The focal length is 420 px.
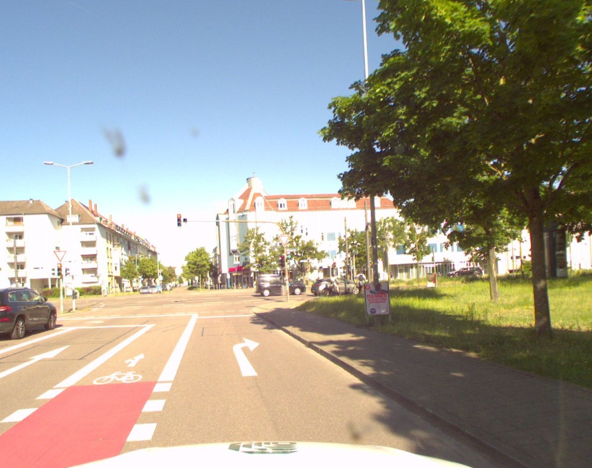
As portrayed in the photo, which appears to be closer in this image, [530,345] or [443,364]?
[443,364]

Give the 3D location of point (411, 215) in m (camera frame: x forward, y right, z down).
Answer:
(16.62, 4.32, -0.61)

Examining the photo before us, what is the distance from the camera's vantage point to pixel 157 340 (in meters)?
11.0

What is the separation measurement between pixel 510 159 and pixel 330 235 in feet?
241

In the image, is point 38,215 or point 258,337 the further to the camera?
point 38,215

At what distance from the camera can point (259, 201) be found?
252 feet

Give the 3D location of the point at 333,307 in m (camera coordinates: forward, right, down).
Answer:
(15.86, 1.37, 2.80)

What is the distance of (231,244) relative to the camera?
75.9 m

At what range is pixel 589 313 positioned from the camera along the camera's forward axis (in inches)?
480

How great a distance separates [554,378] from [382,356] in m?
2.58

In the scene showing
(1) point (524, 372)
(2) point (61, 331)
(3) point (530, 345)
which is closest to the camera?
(1) point (524, 372)

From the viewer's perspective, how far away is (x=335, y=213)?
8103 centimetres

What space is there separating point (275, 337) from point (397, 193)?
5.22 metres

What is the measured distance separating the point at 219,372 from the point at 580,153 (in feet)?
22.7

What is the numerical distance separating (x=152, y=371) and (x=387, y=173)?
5730 mm

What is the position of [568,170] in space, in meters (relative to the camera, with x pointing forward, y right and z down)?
(8.29, 4.89, -1.09)

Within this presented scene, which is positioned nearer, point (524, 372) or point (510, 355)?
point (524, 372)

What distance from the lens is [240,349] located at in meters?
9.37

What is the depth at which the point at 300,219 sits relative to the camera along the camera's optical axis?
79.6 m

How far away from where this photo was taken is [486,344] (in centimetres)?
770

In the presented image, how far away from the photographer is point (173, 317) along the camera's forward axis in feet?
62.8

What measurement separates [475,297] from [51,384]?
60.3 feet

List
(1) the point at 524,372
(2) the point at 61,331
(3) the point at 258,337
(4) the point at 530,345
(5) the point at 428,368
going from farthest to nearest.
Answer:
(2) the point at 61,331
(3) the point at 258,337
(4) the point at 530,345
(5) the point at 428,368
(1) the point at 524,372
